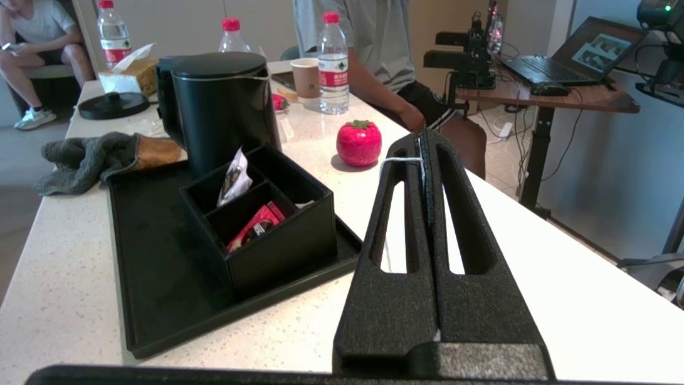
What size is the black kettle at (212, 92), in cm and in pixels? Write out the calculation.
True span ≈ 15.1 cm
Opposite edges: (206, 54), (225, 162)
Span in pixels = sqrt((225 - 206)^2 + (162 - 54)^2) = 110 px
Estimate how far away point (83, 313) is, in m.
0.400
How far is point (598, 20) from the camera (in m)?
1.447
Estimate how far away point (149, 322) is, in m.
0.381
